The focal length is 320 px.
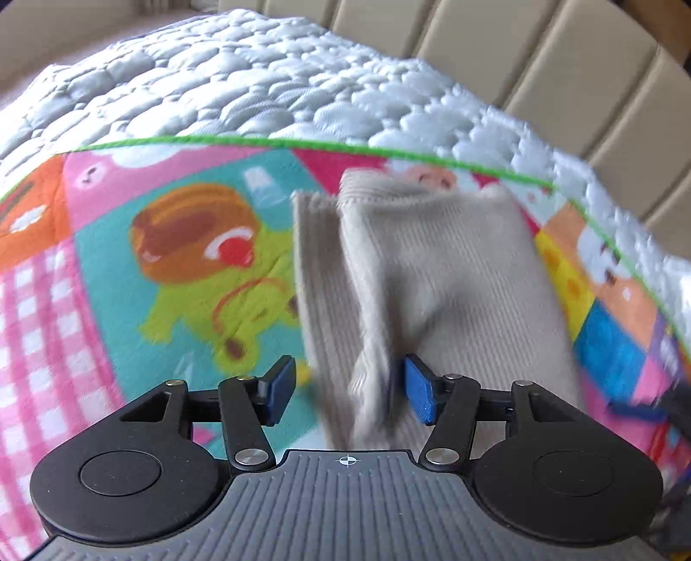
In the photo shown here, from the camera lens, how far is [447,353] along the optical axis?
0.160 m

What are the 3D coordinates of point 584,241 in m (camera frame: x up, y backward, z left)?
(0.053, -0.313, -0.291)

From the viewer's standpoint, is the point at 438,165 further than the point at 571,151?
No

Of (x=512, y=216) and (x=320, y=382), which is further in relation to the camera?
(x=512, y=216)

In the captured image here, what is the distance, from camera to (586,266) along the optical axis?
0.292 m

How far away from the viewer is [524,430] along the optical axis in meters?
0.066

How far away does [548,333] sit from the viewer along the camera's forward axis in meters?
0.183

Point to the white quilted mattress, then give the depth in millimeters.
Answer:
(215, 77), 319 millimeters

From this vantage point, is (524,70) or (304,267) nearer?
(304,267)

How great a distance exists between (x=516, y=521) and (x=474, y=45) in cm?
62.1

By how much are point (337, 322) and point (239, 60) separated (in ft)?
1.313

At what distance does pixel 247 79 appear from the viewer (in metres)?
0.321

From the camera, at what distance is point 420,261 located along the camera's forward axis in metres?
0.178

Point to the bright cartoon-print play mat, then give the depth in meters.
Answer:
[129, 258], 0.175 meters

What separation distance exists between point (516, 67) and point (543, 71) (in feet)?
0.158

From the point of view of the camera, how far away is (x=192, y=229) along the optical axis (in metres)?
0.198

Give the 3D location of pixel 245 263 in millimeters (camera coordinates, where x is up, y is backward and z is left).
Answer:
(14, -197, 64)

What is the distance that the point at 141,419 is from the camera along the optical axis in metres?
0.073

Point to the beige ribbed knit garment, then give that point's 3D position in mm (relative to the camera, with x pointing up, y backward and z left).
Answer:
(432, 276), at (5, -176, -48)

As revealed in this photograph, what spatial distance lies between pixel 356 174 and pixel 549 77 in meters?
0.475
